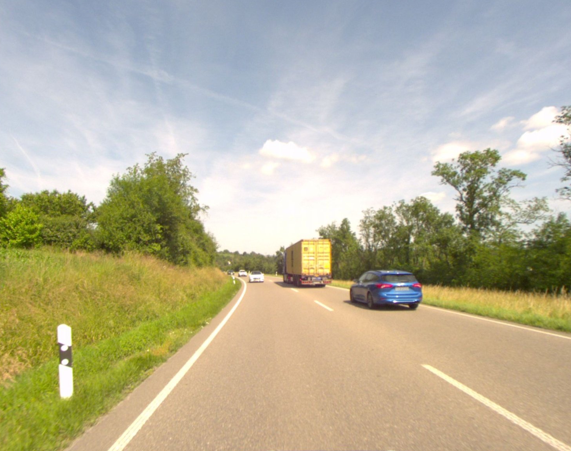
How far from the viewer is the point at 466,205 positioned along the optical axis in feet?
176

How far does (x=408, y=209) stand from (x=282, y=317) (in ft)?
195

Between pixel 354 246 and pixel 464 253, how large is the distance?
26.6m

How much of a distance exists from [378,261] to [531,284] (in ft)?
106

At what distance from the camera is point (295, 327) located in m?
9.88

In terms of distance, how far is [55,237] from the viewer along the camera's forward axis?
872 inches

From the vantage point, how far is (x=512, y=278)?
147 ft

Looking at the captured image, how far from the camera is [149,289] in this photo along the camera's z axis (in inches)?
559

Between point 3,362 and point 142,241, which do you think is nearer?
point 3,362

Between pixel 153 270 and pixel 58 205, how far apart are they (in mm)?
25890

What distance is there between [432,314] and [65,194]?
43.6 m

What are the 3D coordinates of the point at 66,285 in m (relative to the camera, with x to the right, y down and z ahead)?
(-6.27, 1.71, 9.75)

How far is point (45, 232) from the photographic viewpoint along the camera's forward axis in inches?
862

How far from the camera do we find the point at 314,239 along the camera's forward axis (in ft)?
89.7

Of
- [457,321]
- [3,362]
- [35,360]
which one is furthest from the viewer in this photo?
[457,321]

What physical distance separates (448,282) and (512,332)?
167ft

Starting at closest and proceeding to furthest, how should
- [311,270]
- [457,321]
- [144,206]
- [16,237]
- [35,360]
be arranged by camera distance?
[35,360] < [457,321] < [16,237] < [144,206] < [311,270]

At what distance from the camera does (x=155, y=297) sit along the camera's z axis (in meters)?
14.8

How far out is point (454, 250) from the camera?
171 ft

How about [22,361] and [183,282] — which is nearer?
[22,361]

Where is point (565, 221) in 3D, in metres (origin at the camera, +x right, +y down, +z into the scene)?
(31.68, -0.14, 42.17)

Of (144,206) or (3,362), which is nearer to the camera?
(3,362)

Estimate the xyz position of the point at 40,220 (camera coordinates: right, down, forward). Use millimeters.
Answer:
(-15754, -272, 22340)
